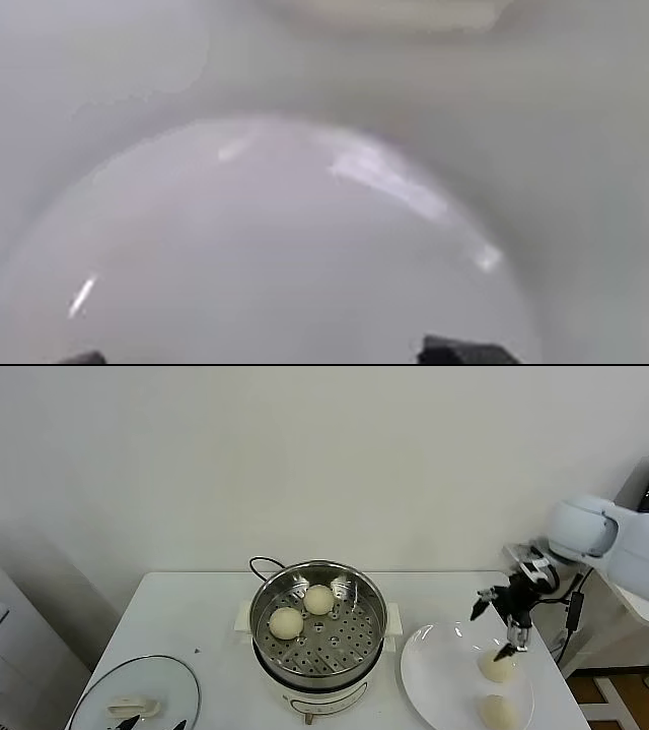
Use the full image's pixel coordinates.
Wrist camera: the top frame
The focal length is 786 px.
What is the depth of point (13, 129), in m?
0.47
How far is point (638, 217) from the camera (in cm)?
46.9
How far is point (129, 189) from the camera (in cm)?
44.6
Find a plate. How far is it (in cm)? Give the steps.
Pixel: (267, 265)
Opposite edges: (5, 273), (510, 273)
Span in pixels = 510 - 5 = 505 px
True span ~ 28.5 cm
Depth = focal length * true span / span in pixels = 786 * 28.5 / 505 = 44.4 cm
